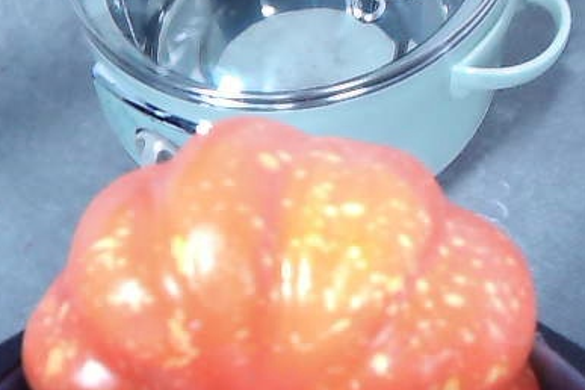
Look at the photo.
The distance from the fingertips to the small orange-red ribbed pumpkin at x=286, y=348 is 5.5 cm.
